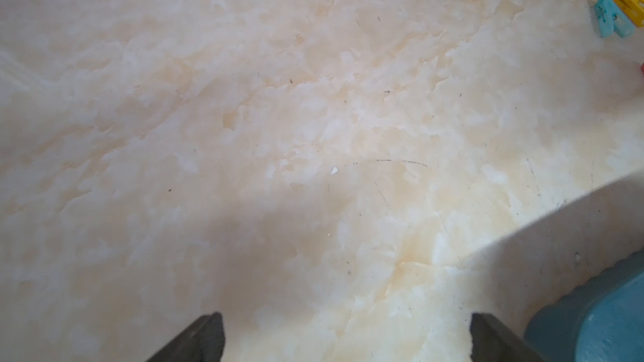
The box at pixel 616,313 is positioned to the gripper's right.
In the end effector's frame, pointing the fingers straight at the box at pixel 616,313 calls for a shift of 22 centimetres to the right and 10 centimetres down.
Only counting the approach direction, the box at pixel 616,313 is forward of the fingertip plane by 8 centimetres.
